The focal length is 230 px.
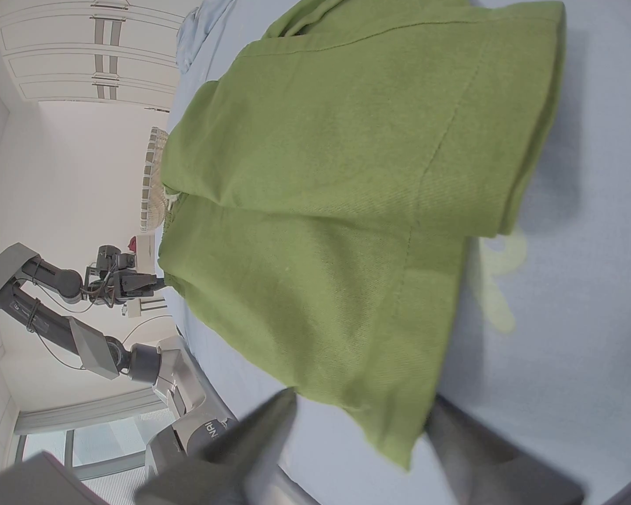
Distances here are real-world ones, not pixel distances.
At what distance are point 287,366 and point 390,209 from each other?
96 mm

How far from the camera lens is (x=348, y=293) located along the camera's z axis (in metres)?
0.10

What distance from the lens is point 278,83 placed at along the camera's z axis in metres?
0.14

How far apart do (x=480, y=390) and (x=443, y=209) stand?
6.6cm

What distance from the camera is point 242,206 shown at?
16.7 centimetres

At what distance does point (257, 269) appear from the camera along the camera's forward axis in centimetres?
15.9

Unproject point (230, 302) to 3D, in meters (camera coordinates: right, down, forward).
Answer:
(-0.065, 0.037, 0.167)

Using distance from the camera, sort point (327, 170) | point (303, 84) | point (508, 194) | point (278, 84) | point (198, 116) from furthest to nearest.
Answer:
point (198, 116)
point (278, 84)
point (303, 84)
point (327, 170)
point (508, 194)

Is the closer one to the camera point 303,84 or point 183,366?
point 303,84

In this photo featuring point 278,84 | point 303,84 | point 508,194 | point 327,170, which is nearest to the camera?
point 508,194

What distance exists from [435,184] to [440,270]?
2.8cm

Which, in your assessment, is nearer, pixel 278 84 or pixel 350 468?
pixel 350 468

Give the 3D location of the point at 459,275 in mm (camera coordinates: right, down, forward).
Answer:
(47, 7, 65)

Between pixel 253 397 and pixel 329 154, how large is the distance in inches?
8.72

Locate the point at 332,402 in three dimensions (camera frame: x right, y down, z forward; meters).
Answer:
(0.006, 0.071, 0.095)

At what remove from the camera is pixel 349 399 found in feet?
0.29

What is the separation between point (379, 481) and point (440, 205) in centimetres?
14.8

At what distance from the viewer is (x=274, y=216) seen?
149mm

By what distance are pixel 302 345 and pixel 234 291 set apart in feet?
0.25

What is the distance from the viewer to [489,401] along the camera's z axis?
5.5cm

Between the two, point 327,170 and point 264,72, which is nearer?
point 327,170

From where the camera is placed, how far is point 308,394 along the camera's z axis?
0.347 ft

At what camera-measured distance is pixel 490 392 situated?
56mm
